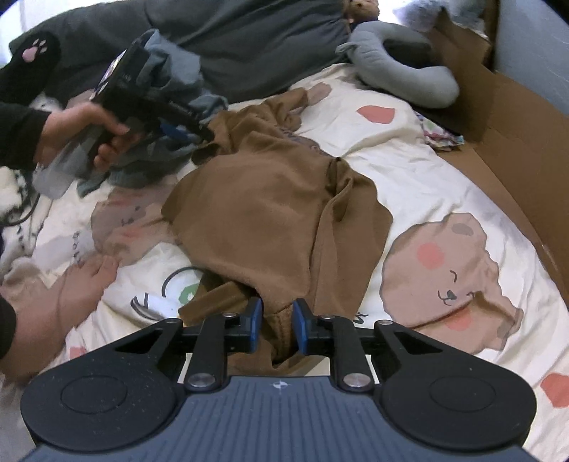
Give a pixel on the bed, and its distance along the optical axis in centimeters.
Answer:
(419, 185), 36.1 centimeters

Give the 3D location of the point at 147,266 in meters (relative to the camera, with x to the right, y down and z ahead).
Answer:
(-0.164, 0.033, 0.294)

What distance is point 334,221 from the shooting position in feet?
0.909

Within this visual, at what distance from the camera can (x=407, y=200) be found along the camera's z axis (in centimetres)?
34.1

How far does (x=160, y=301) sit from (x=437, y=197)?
15.07 inches

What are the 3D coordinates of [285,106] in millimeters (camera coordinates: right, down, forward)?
(7, -236, 430)

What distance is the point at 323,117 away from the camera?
0.475m

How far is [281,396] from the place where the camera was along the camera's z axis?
5.1 cm

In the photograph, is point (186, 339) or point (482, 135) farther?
point (482, 135)

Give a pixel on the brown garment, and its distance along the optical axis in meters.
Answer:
(270, 199), 0.256 meters

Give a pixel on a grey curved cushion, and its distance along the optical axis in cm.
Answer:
[405, 75], 42.5 cm

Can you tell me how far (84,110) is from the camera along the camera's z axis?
0.210 meters

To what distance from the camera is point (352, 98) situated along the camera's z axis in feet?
1.554

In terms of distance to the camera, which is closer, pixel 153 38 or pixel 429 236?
pixel 429 236

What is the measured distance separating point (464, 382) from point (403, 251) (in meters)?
0.263

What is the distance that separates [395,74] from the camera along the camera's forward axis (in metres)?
0.431

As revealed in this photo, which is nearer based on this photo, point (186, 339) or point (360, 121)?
point (186, 339)

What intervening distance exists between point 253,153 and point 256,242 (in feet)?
0.477

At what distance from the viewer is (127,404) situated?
0.134 ft

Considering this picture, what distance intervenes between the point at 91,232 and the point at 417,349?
1.459 feet
